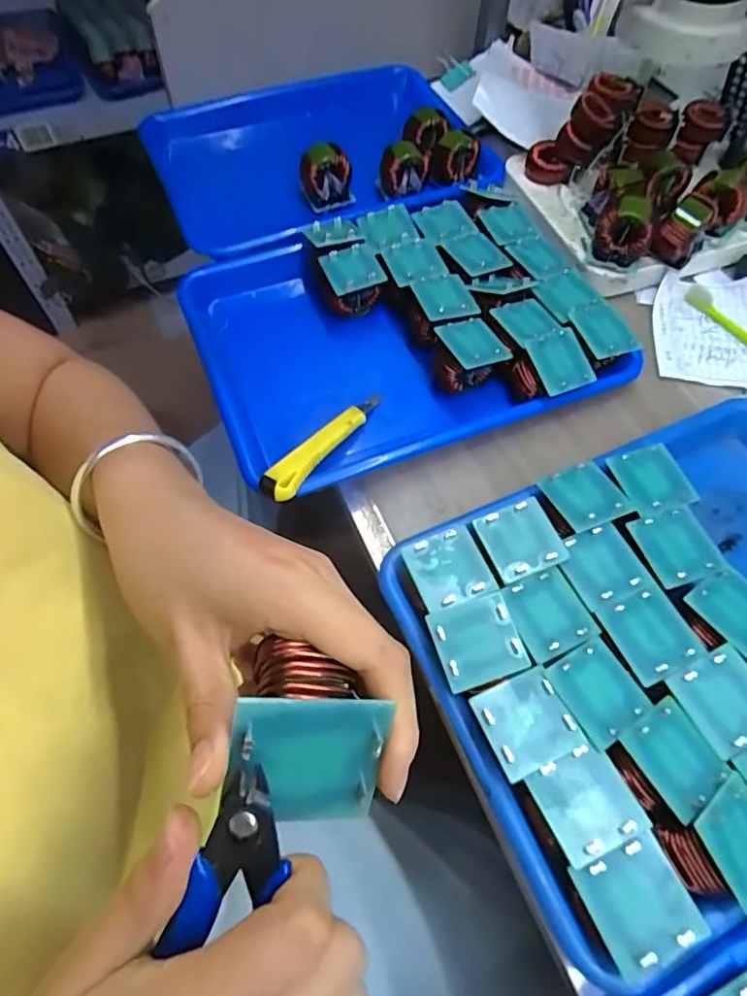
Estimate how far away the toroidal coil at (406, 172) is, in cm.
55.7
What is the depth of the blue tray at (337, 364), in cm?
46.4
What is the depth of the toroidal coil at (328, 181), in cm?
56.1
